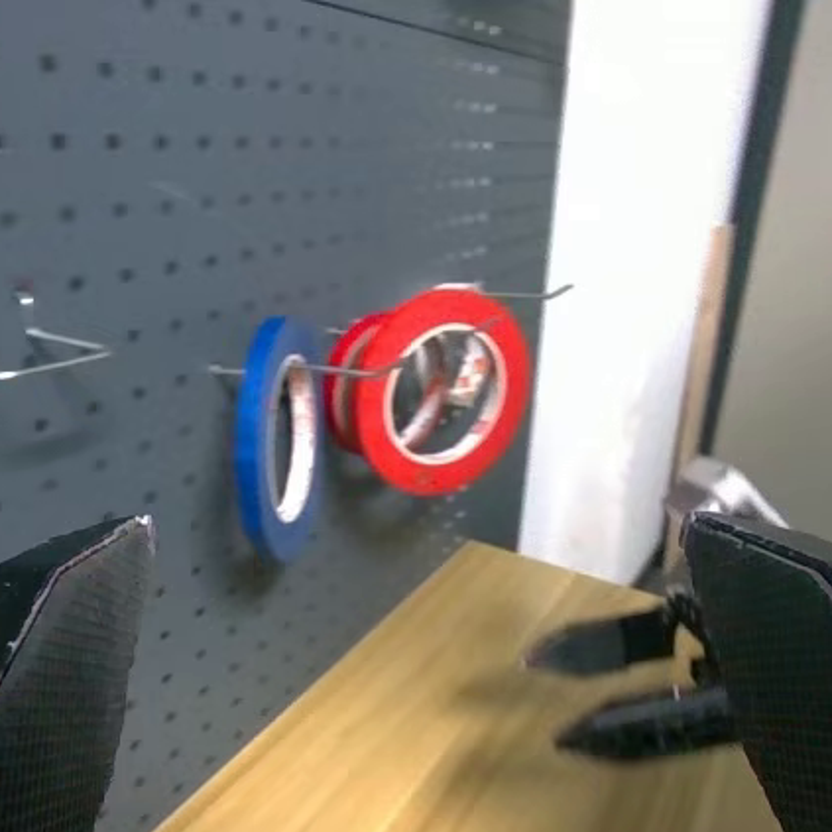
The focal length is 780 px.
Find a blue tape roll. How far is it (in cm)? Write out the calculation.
Pixel: (276, 512)
Edges: (278, 317), (278, 559)
Size in pixels = 559 - 317 = 242 px
Real size ≈ 11.1 cm
Depth = focal length * real size / size in pixels = 780 * 11.1 / 242 = 35.8 cm
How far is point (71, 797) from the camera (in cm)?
7.6
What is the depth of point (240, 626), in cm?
42.0
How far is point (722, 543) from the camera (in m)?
0.095
